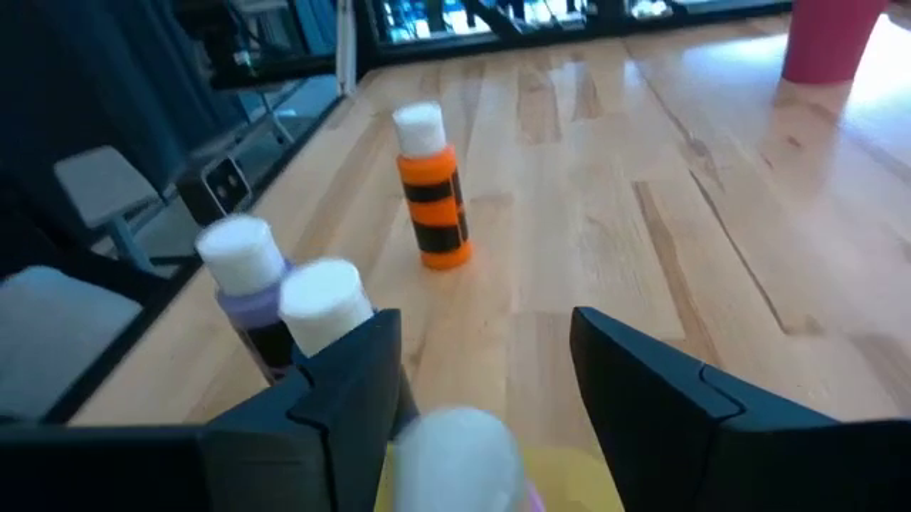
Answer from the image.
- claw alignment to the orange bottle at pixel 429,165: 2.4 centimeters to the left, 1.0 centimeters up.
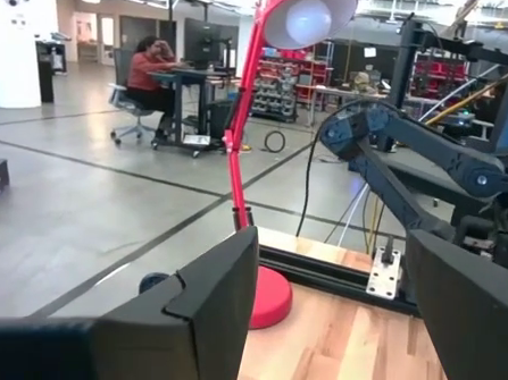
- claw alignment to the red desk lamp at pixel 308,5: 0.1 centimeters to the left, 10.1 centimeters up.
